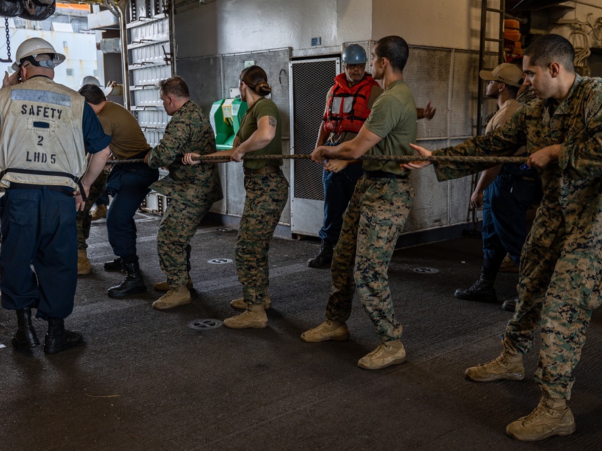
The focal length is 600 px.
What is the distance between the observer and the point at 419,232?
700cm

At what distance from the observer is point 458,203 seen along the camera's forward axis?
7402mm

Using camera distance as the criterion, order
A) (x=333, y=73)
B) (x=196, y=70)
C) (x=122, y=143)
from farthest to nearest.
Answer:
(x=196, y=70) > (x=333, y=73) > (x=122, y=143)

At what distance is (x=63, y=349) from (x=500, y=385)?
8.85ft

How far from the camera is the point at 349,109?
5.41 meters

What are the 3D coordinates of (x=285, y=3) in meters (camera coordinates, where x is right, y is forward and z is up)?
(-0.18, 6.96, 2.58)

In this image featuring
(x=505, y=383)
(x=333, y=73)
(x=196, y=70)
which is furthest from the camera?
(x=196, y=70)

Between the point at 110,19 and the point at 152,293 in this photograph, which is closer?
the point at 152,293

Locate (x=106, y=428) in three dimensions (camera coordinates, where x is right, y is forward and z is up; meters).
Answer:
(-0.94, 2.90, -0.98)

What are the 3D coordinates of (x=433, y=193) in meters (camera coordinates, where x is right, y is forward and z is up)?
(1.56, 7.05, 0.38)

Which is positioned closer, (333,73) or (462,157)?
(462,157)

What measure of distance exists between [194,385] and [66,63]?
1707 centimetres

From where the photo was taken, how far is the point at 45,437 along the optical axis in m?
2.82

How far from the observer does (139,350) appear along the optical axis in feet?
12.7

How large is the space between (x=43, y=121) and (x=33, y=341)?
4.64 feet

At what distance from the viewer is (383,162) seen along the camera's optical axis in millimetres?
3406

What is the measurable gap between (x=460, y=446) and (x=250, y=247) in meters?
2.12

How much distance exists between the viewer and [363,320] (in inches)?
173

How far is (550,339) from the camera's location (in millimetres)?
2765

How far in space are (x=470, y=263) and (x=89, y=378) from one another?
403 centimetres

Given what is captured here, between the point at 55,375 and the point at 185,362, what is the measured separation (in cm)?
75

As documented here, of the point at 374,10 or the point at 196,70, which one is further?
the point at 196,70

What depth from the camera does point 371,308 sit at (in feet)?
11.4
